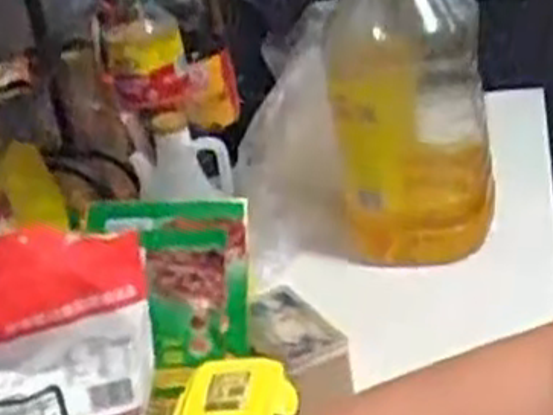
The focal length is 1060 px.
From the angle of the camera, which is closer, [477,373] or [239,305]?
[477,373]

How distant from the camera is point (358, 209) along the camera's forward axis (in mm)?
1044

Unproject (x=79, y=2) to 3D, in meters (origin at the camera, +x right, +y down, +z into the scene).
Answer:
(-0.256, -0.270, 1.438)

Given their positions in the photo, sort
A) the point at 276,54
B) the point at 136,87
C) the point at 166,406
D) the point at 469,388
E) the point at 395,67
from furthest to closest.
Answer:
the point at 276,54, the point at 136,87, the point at 395,67, the point at 166,406, the point at 469,388

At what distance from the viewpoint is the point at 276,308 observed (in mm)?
918

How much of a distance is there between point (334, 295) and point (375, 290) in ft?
0.141

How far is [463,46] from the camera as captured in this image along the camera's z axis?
1041mm

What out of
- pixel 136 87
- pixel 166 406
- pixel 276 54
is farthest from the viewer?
pixel 276 54

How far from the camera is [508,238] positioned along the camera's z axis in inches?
42.82

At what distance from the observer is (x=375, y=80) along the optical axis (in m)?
1.027

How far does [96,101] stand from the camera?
1.175 m

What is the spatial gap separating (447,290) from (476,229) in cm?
6.8

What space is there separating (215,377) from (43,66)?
373 mm

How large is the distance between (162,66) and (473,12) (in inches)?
12.69

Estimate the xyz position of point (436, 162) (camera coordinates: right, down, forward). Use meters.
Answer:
(0.160, -0.045, 1.045)

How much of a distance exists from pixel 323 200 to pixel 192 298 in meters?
0.224

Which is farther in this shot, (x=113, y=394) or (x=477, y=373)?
(x=113, y=394)

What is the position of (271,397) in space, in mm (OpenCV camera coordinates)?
(-3, 137, 765)

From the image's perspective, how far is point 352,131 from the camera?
3.217 ft

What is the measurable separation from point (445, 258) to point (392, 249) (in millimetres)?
55

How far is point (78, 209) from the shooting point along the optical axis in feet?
3.122

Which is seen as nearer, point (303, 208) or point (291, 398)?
point (291, 398)

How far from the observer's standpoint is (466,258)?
105.4 centimetres
